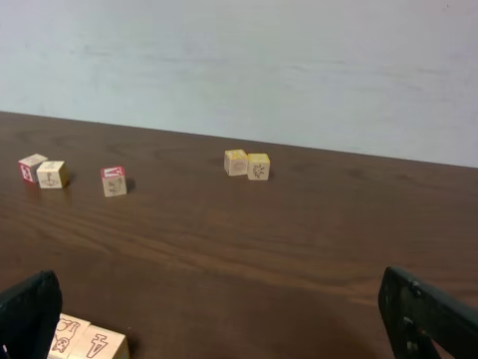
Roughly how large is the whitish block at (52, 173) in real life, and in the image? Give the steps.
Real size ≈ 3.7 cm
Edge pixels: (52, 161), (52, 187)
Apparent size = 187 - 161 = 26 px
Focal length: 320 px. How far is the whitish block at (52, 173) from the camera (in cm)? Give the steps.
Depth = focal length · real size / apparent size = 320 · 3.7 / 26 = 45.5 cm
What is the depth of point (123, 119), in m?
0.652
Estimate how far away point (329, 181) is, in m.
0.481
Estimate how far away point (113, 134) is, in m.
0.623
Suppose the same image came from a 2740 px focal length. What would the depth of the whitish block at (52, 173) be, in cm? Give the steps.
Depth = focal length · real size / apparent size = 2740 · 3.7 / 26 = 389.9 cm
